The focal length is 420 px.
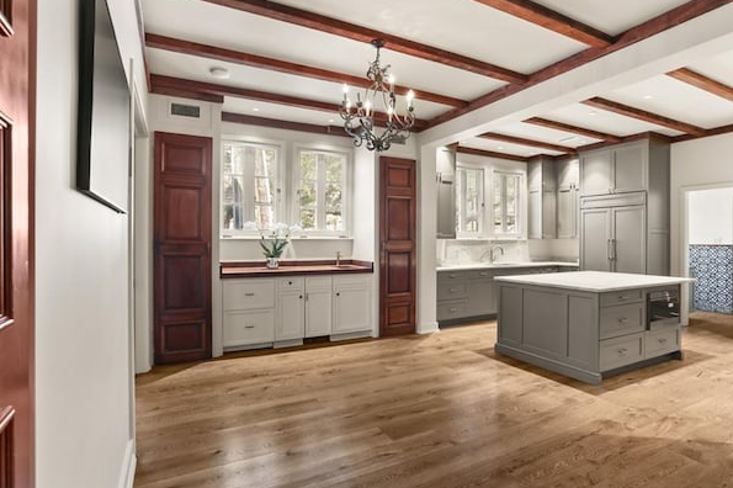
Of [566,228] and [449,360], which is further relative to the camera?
[566,228]

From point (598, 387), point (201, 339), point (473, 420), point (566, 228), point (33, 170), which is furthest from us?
point (566, 228)

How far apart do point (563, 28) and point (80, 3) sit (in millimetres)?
2956

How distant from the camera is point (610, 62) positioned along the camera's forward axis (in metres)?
3.24

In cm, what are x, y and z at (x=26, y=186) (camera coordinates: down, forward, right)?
(-9, 65, -52)

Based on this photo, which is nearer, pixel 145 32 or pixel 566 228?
pixel 145 32

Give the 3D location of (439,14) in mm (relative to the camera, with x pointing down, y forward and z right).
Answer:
(-1599, 2919, 507)

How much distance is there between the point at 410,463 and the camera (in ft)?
7.77

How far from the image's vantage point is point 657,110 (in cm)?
501

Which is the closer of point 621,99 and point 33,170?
point 33,170

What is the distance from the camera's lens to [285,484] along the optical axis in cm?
218

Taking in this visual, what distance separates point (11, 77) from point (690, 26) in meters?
3.60

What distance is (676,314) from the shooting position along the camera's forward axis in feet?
14.0

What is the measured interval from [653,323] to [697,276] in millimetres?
4486

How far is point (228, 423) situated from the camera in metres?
2.90

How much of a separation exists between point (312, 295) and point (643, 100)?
437 cm

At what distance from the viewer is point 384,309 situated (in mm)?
5459

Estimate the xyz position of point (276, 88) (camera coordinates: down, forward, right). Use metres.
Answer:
(-1.59, 4.32, -0.92)

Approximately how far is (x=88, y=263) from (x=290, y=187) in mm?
4301

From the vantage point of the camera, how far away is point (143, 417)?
2978 mm

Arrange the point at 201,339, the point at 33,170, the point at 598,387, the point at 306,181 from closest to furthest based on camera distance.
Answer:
the point at 33,170
the point at 598,387
the point at 201,339
the point at 306,181

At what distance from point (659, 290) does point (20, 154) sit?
496cm

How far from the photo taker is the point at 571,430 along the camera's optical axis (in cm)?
276
